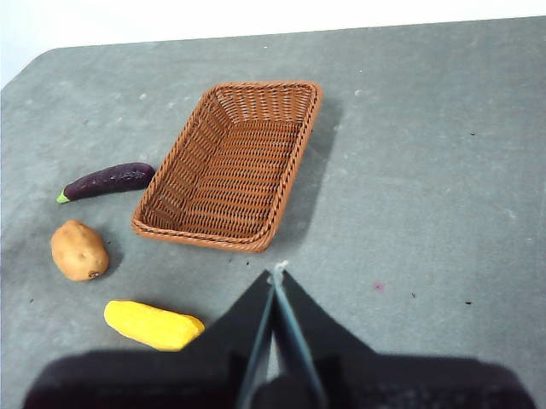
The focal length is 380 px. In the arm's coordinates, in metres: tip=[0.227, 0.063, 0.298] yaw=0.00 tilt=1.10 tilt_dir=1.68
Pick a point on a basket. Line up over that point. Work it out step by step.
Basket: pixel (294, 157)
Going straight down, the gripper lands: below the image
Error right in the image ≈ -0.022 m
Error up in the image ≈ 0.289 m
Image right, in the arm's axes = (cos(yaw), sin(yaw)) = (cos(0.00), sin(0.00)) = (1.000, 0.000)
Image up, in the arm's axes = (-sin(yaw), cos(yaw)) = (0.000, 1.000)
Move = error right * image right + error up * image up = -0.022 * (1.000, 0.000) + 0.289 * (0.000, 1.000) = (-0.022, 0.289) m
Target = tip + move = (0.227, 0.063) + (-0.022, 0.289) = (0.205, 0.352) m
Length of the move = sqrt((-0.022)^2 + 0.289^2) = 0.290 m
Lined up already (within 0.02 m)? 0.290 >= 0.02, so no
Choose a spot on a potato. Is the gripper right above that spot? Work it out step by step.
Potato: pixel (79, 249)
Going straight down, the gripper lands: below the image
Error right in the image ≈ -0.302 m
Error up in the image ≈ 0.205 m
Image right, in the arm's axes = (cos(yaw), sin(yaw)) = (cos(0.00), sin(0.00)) = (1.000, 0.000)
Image up, in the arm's axes = (-sin(yaw), cos(yaw)) = (0.000, 1.000)
Move = error right * image right + error up * image up = -0.302 * (1.000, 0.000) + 0.205 * (0.000, 1.000) = (-0.302, 0.205) m
Target = tip + move = (0.227, 0.063) + (-0.302, 0.205) = (-0.075, 0.268) m
Length of the move = sqrt((-0.302)^2 + 0.205^2) = 0.365 m
Lined up (within 0.02 m)? 0.365 >= 0.02, so no
